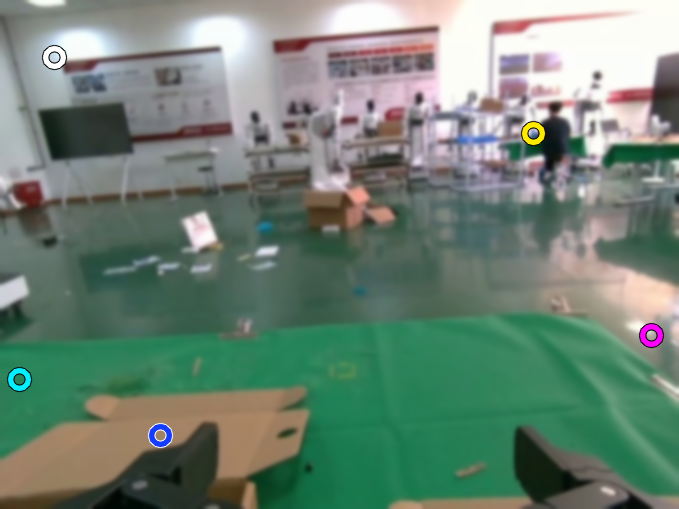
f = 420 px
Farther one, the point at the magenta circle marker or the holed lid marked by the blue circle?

The point at the magenta circle marker

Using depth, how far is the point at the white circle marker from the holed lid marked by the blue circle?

7.63 m

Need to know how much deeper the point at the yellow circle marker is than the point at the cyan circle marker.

5.63 m

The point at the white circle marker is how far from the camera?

6.11 m

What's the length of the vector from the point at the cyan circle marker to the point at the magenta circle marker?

2.64 m

